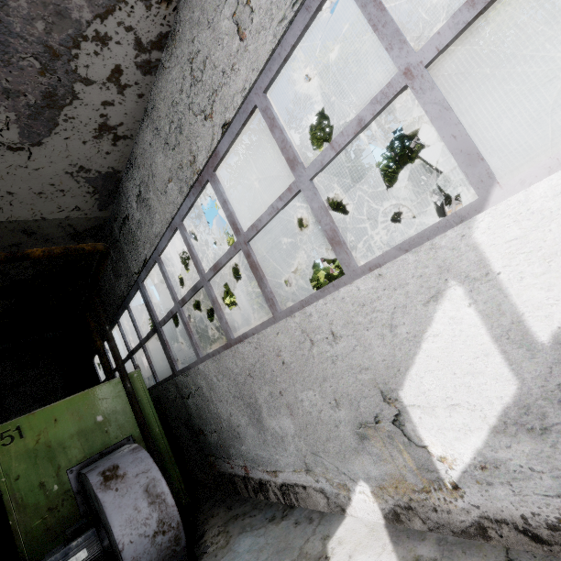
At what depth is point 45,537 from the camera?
377 cm

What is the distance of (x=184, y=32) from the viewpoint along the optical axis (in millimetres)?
3975

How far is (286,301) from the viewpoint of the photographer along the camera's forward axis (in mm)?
20557

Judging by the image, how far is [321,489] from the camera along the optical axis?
3.96 meters

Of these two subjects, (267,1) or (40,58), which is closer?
(267,1)

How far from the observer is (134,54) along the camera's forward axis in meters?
4.24

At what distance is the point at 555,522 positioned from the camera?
2196 mm

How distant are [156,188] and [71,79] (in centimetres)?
180

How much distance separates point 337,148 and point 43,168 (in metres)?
5.40

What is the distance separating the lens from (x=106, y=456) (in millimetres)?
4397

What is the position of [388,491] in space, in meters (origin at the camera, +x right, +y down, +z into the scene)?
(1.19, 2.34, 3.20)

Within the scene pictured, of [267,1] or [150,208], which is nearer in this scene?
[267,1]

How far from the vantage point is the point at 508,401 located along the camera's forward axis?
226 centimetres

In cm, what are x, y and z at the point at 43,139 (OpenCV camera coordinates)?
(-384, -227, 478)

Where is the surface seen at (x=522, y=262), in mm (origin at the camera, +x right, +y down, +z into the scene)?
(1673, -121, 2039)

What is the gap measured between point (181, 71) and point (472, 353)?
196 inches

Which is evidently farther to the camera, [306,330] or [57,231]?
[57,231]

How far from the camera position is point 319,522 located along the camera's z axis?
3856mm

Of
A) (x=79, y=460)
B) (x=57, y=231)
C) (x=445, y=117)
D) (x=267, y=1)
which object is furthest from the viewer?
(x=57, y=231)

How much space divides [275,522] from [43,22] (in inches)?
283

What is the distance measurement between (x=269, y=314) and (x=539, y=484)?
63.3 ft

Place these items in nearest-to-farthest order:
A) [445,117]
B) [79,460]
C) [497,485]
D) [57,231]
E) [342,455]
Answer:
[445,117]
[497,485]
[342,455]
[79,460]
[57,231]

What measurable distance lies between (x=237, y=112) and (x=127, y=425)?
504 cm
